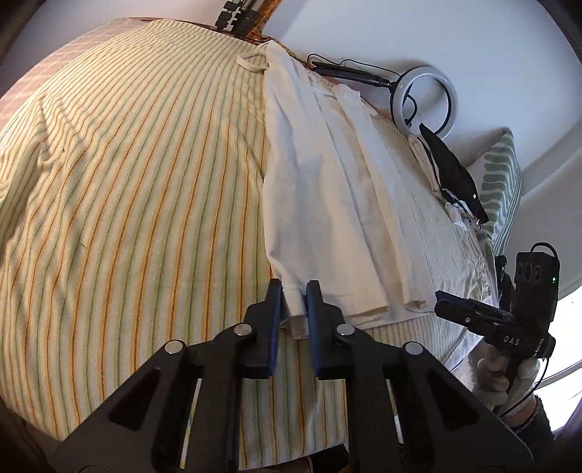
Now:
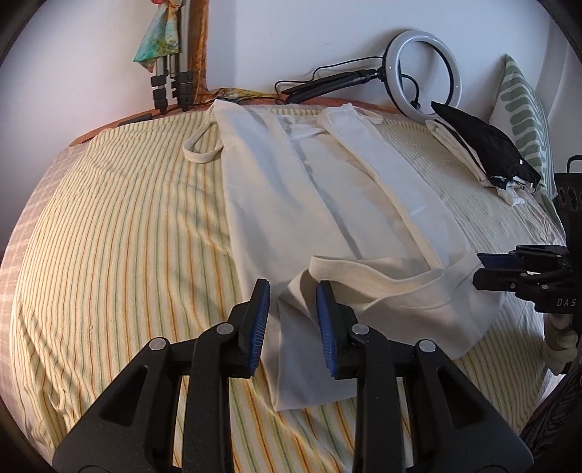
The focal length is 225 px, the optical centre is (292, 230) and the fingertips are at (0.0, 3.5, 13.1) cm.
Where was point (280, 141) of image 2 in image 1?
[306, 87]
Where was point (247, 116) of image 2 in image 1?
[289, 59]
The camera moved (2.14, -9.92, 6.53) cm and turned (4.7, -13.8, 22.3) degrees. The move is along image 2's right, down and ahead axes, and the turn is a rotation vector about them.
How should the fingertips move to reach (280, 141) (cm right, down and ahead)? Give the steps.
In image 1: (306, 87)
Lens distortion: too large to triangulate
Estimated depth ≈ 23.3 cm
Right of the camera ≈ -1.3 cm
Down from the camera ≈ -9.7 cm
From the fingertips = (right, down, depth) - fingertips = (-1.3, -9.7, 23.3) - (0.0, 3.5, 13.1) = (-1.3, -13.2, 10.2) cm
Would closing now pinch that exact spot? no
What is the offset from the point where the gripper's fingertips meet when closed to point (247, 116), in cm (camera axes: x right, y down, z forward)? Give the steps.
In image 1: (289, 59)
Lens distortion: too large to triangulate
Estimated depth ≈ 24.1 cm
Right of the camera ≈ -5.3 cm
Down from the camera ≈ -13.6 cm
From the fingertips = (right, down, depth) - fingertips = (-5.3, -13.6, 24.1) - (0.0, 3.5, 13.1) = (-5.3, -17.1, 11.0) cm
Would closing now pinch that exact spot? no
